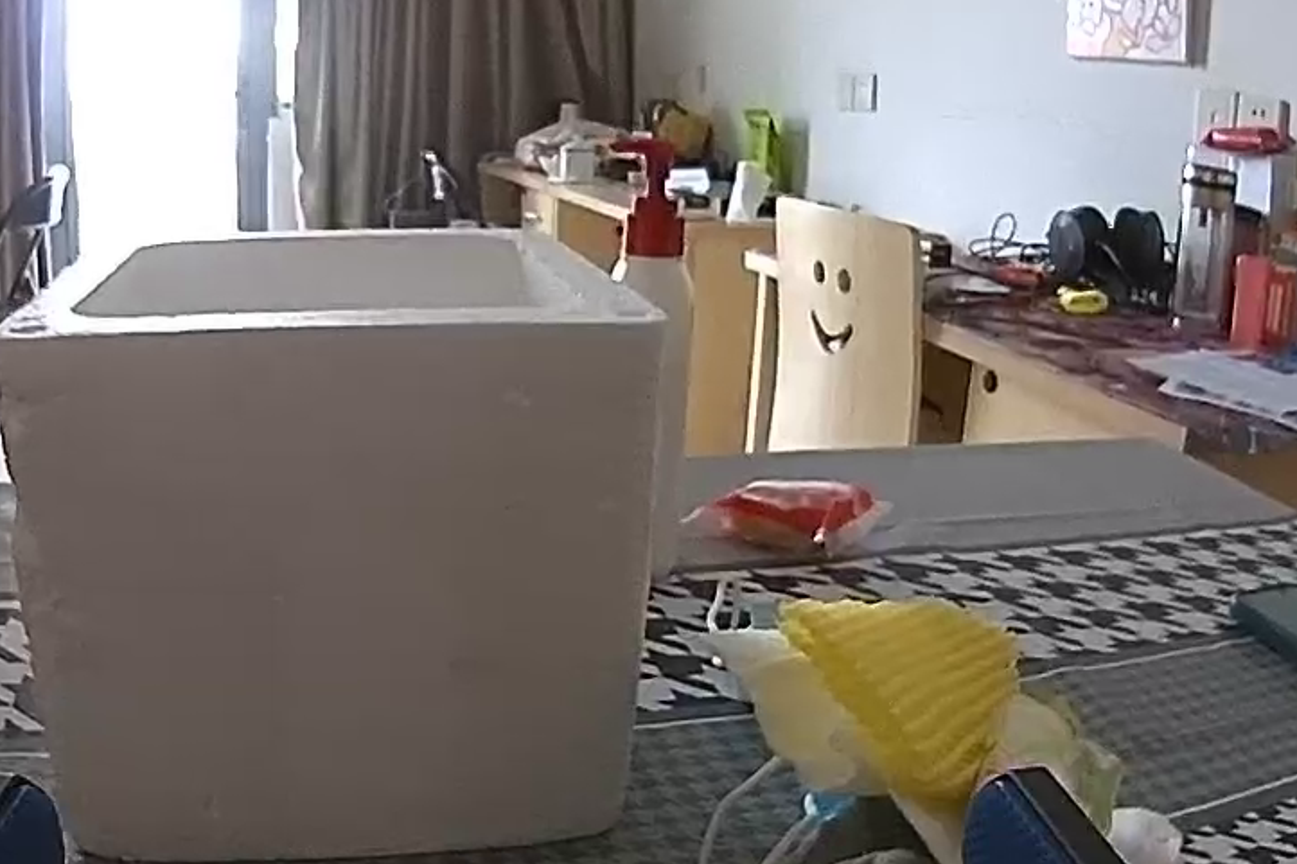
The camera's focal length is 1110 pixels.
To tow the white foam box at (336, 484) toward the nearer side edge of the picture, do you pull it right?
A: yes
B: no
B

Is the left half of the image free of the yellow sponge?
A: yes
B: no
A

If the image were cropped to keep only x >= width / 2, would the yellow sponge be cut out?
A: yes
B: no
B

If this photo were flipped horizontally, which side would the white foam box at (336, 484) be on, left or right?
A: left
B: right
B

